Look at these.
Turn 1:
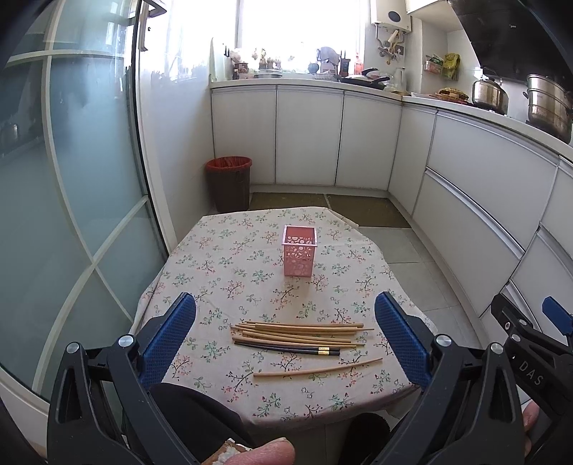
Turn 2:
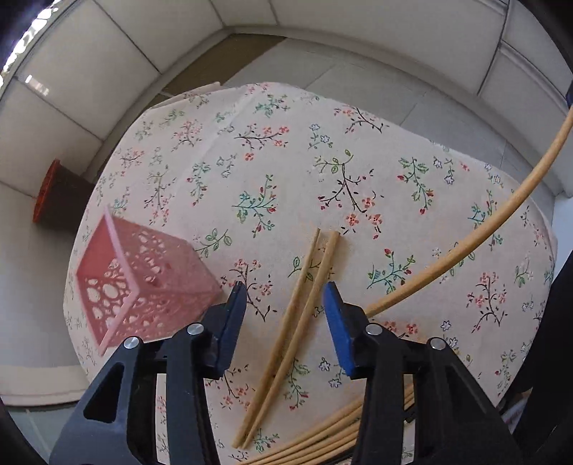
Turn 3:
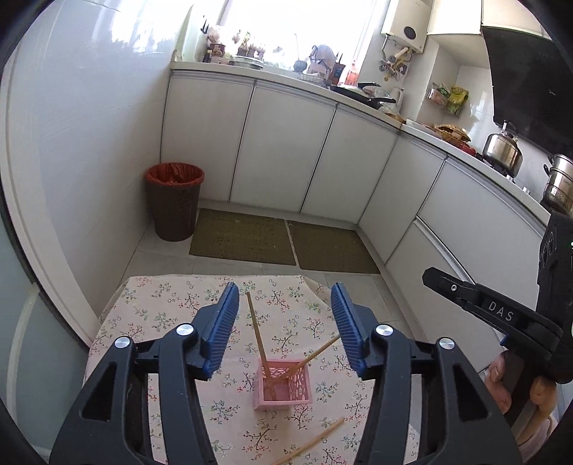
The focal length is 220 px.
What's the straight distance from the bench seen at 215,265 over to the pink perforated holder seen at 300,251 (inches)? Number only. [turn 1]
9
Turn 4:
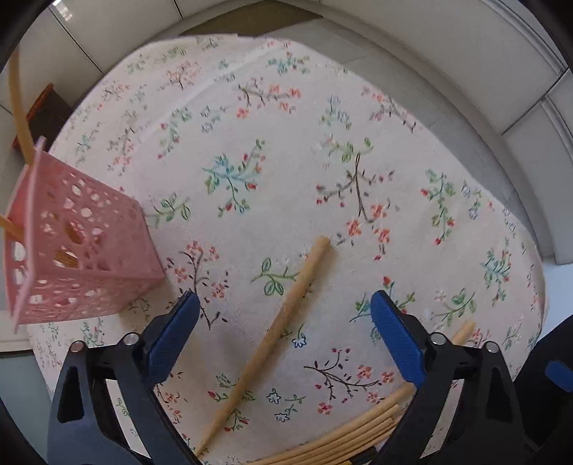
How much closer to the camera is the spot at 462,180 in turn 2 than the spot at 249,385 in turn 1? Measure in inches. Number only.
6
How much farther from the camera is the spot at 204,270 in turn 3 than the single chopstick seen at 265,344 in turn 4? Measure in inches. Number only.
28
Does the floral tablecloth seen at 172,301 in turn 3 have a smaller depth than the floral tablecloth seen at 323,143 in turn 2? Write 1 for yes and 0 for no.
0
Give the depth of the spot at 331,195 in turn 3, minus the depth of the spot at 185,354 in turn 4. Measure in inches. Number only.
43
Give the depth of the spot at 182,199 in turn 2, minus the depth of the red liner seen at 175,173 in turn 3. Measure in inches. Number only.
-27
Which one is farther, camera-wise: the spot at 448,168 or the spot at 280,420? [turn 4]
spot at 448,168
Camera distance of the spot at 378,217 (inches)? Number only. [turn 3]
45
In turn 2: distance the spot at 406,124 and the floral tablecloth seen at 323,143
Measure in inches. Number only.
16
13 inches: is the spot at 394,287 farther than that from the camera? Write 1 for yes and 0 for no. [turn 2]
0
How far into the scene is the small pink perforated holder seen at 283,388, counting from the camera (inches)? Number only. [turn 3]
13
